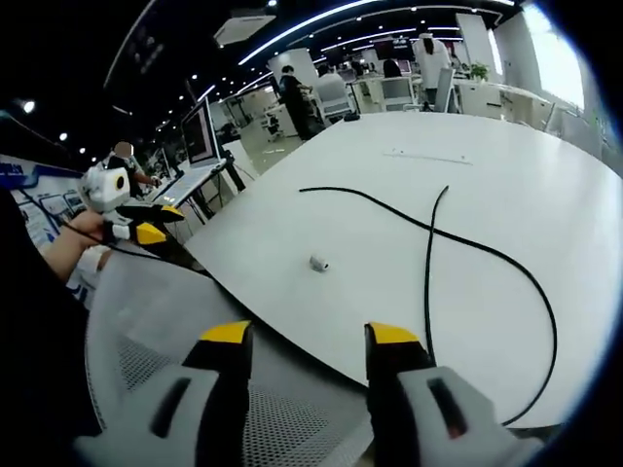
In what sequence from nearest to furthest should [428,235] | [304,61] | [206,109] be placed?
[428,235], [206,109], [304,61]

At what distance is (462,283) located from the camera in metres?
0.231

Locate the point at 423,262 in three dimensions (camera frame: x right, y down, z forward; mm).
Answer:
(173, 39, 283)

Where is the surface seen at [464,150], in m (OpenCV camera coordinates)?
(0.471, -0.268, 0.463)

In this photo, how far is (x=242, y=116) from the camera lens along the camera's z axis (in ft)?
15.469

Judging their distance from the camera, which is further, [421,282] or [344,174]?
[344,174]

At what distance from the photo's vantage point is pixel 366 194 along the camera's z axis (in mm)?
461

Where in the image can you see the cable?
[432,230]

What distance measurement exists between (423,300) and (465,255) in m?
0.108

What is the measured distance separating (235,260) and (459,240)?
1.508ft

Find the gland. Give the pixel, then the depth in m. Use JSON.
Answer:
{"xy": [317, 264], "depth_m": 0.347}

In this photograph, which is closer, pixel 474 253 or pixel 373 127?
pixel 474 253

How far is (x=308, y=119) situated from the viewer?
3322 mm

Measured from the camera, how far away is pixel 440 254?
28.1 cm

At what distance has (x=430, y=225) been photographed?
12.94 inches

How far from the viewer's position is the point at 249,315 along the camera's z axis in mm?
344

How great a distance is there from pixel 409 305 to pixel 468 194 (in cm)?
29.2

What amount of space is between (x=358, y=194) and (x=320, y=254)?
0.615 ft

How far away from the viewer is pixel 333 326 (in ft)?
0.869
